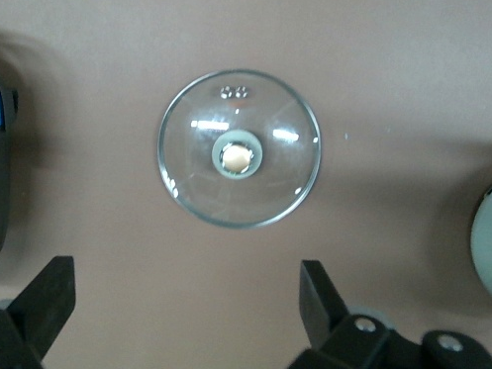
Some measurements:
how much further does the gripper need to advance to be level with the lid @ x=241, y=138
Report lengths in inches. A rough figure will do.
15in
